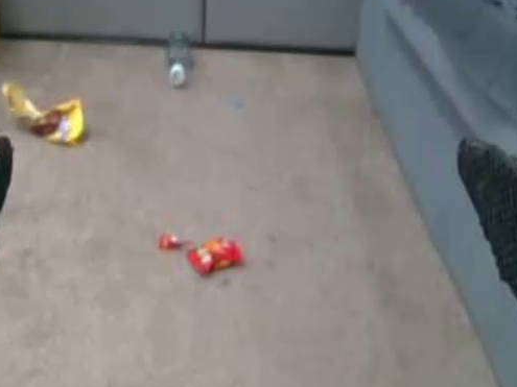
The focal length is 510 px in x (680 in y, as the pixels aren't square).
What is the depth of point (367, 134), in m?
1.072
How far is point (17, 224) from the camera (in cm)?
82.5
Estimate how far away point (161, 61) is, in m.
1.345
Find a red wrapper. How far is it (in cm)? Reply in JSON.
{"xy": [217, 255], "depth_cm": 76.4}
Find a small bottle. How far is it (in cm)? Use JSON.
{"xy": [179, 46], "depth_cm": 136.4}
